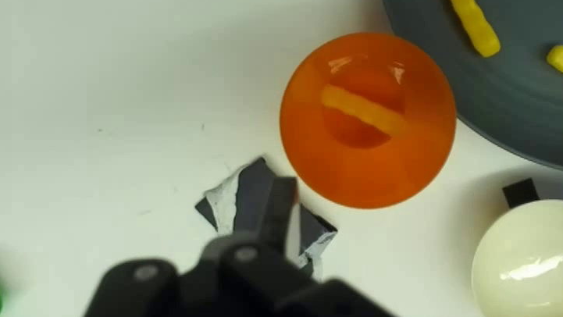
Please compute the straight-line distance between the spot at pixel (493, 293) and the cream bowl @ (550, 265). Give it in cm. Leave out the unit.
3.6

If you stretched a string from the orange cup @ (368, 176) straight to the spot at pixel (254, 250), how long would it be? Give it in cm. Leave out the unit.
14.1

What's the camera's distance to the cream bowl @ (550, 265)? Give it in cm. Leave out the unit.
31.4

